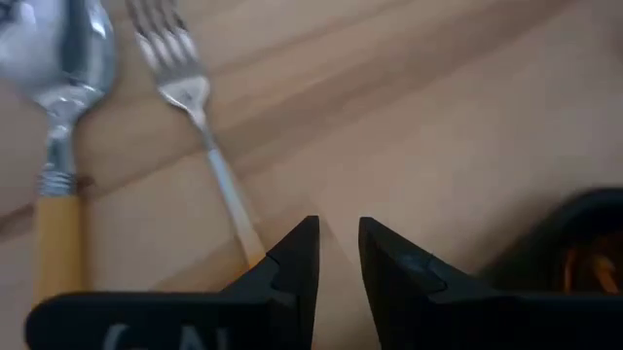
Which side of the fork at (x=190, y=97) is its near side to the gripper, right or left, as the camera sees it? Right.
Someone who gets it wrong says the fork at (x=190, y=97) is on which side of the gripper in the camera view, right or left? Right.
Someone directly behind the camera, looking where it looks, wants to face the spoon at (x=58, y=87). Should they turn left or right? Left.
